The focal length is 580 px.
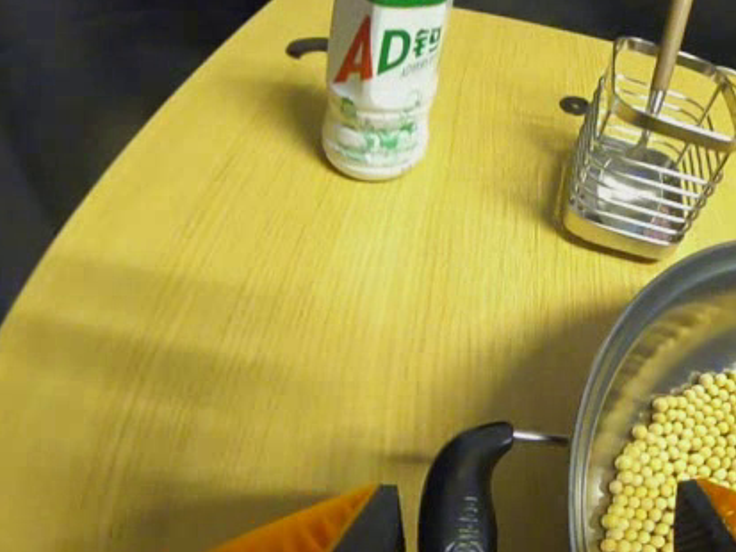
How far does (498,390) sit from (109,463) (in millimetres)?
171

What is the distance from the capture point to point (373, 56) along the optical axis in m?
0.266

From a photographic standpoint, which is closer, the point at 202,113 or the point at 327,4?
the point at 202,113

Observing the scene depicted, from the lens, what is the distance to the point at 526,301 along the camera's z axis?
0.279 metres

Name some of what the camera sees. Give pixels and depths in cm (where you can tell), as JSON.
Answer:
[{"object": "wire utensil basket", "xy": [647, 162]}, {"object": "milk drink bottle", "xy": [387, 48], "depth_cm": 26.4}]

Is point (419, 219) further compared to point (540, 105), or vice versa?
point (540, 105)

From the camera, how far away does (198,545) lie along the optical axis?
0.607 feet

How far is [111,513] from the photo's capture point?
18.8 cm

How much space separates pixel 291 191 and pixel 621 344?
8.17 inches

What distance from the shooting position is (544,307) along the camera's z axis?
277 mm

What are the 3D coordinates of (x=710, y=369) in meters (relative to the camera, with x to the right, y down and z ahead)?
(0.161, 0.055, 0.236)

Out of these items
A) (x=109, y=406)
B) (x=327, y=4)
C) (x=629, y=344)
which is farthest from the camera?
(x=327, y=4)

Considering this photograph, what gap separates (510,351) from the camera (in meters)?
0.257

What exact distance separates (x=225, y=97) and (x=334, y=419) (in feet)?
0.888

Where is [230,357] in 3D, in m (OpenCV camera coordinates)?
(-0.061, 0.040, 0.244)

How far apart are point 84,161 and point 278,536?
2.306 feet

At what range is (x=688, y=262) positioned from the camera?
19.6cm

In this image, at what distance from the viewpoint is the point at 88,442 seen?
0.206 meters
